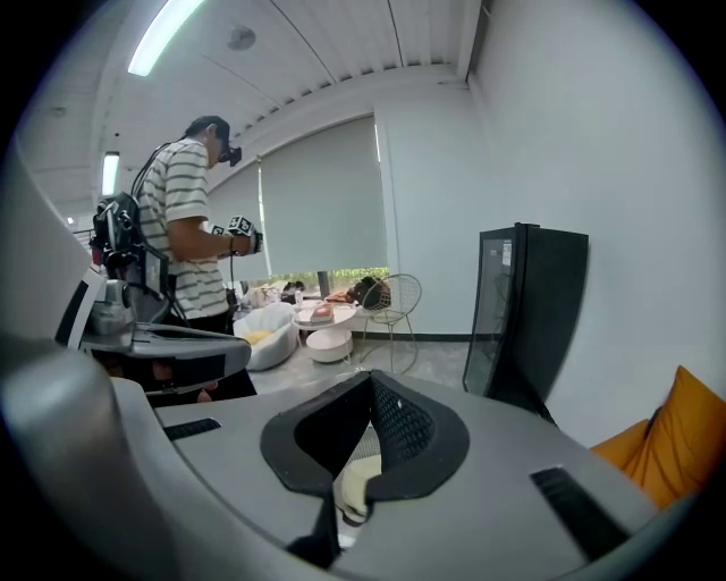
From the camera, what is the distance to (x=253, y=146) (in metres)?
1.681

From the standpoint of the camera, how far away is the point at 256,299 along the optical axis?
6.824 feet

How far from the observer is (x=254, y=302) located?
208.3cm

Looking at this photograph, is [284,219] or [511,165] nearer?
[511,165]

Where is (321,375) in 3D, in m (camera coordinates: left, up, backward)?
(0.418, -0.723, -1.315)

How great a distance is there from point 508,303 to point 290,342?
173.0 centimetres

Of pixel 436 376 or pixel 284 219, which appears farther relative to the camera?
pixel 284 219

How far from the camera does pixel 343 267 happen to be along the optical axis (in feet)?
6.232

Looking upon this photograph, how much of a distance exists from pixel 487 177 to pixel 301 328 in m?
2.016

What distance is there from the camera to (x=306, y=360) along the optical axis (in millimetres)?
1521

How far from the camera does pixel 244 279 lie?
2379 mm

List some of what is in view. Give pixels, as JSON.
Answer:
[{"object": "tall black glass-fronted cabinet", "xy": [533, 318]}]

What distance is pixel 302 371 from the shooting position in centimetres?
135.8

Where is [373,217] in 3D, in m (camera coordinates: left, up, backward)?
(-0.022, 0.728, -1.670)

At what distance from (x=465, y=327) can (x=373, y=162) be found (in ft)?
6.224

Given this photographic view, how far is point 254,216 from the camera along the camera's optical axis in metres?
2.077

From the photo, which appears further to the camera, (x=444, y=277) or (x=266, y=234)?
(x=266, y=234)

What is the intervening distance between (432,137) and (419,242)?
997 millimetres
